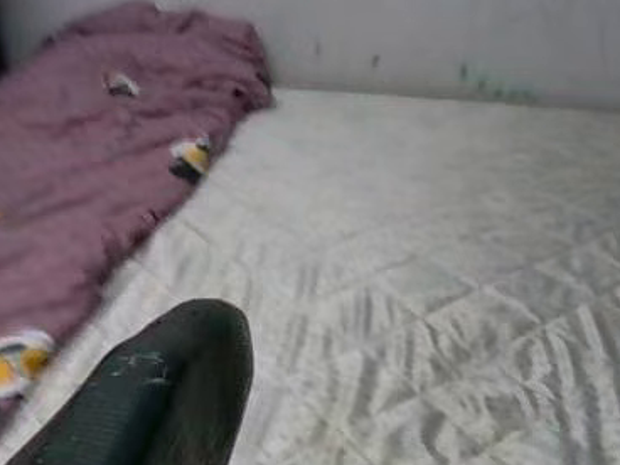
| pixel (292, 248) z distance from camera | 871 mm. |
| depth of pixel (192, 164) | 1049 mm. |
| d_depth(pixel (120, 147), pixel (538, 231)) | 173 mm. |
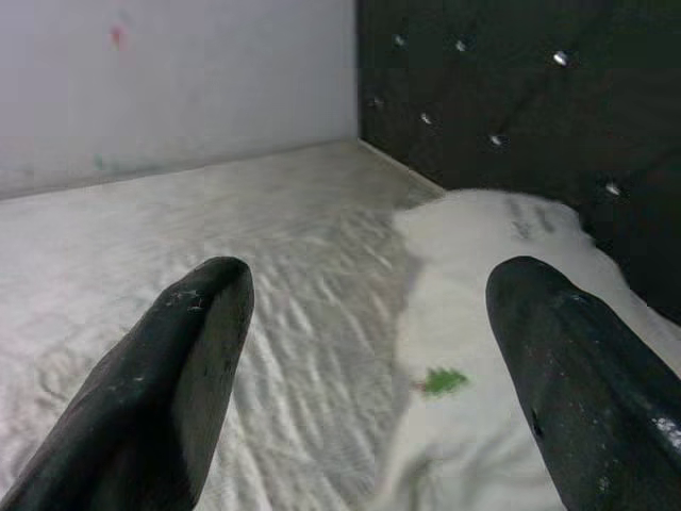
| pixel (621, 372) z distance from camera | 62 mm. |
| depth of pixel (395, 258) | 868 mm. |
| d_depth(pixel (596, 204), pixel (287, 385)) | 135 mm. |
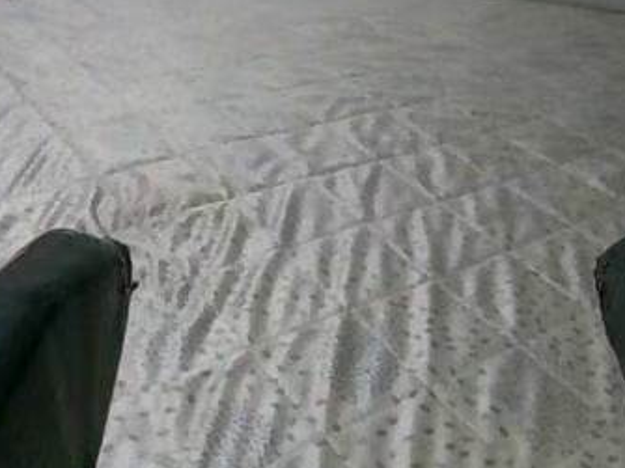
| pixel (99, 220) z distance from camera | 693 mm. |
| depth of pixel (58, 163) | 763 mm. |
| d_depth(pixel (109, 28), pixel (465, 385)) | 466 mm. |
